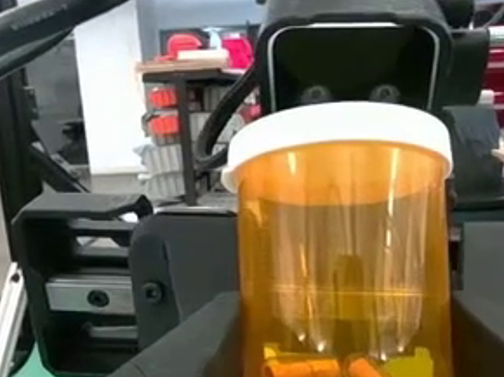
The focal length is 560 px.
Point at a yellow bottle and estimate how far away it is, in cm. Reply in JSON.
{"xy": [338, 171], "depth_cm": 9.0}
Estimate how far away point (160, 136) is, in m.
2.686
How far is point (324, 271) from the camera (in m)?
0.089
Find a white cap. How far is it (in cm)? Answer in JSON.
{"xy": [351, 120], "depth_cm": 9.2}
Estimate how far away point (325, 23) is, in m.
0.141
